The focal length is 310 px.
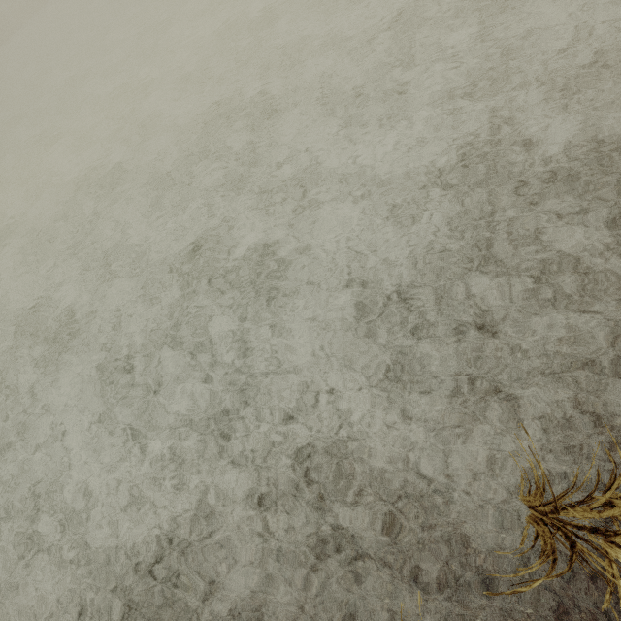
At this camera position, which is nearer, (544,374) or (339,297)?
(544,374)

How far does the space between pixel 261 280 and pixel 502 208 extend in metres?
3.85

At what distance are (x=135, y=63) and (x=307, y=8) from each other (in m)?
9.62

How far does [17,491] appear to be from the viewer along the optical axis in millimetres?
5582

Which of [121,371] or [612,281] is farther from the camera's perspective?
[121,371]

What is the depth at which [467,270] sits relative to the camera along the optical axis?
13.7 ft

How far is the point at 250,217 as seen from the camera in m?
6.36

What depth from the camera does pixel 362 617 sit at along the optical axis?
3.07 meters

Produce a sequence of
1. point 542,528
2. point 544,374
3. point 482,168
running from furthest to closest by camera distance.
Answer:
point 482,168, point 544,374, point 542,528

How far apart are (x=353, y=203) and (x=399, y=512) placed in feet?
15.0

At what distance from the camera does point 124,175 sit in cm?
954

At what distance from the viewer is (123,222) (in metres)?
8.30

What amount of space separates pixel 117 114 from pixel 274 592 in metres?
15.7

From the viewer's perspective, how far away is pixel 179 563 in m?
3.98

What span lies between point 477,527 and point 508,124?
18.2 ft

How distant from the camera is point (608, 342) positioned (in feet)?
10.7

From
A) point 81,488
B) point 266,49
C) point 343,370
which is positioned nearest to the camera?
point 343,370

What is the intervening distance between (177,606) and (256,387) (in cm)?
272

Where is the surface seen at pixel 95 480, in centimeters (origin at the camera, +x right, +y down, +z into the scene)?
(-349, 277, 504)

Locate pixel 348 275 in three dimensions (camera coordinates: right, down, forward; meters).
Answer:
(0.60, -0.55, 4.86)

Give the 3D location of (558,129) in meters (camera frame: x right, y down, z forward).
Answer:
(3.60, -2.63, 4.51)

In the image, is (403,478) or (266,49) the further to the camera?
(266,49)

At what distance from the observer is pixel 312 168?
626 centimetres
